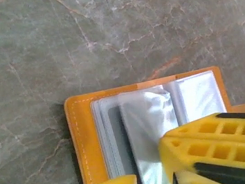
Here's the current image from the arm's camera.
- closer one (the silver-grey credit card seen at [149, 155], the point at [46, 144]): The point at [46, 144].
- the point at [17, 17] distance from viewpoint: 0.15 m.
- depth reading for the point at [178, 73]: 0.23 m.
